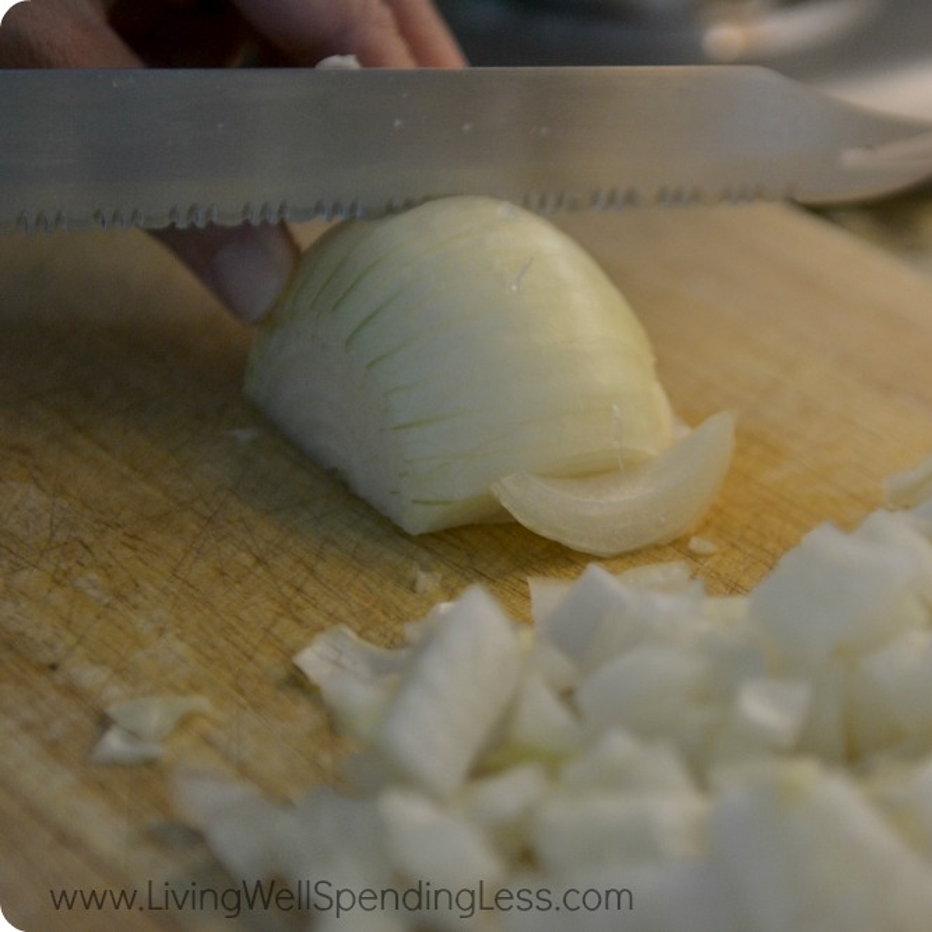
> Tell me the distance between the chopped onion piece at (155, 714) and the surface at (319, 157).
97 mm
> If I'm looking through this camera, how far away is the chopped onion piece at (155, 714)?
311 mm
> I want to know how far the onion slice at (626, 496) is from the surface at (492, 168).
60 mm
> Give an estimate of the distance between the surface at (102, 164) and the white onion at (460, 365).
64 mm
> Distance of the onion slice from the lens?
348 mm
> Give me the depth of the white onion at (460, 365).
343 mm
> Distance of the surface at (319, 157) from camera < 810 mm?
Yes
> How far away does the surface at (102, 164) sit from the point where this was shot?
353 mm
